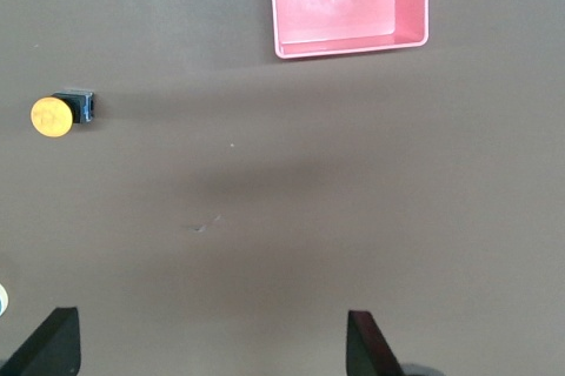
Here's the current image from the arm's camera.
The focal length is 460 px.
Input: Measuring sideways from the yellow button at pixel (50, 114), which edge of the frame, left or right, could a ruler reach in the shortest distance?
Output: Left.
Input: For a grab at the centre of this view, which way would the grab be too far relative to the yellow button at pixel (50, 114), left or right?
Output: Right.
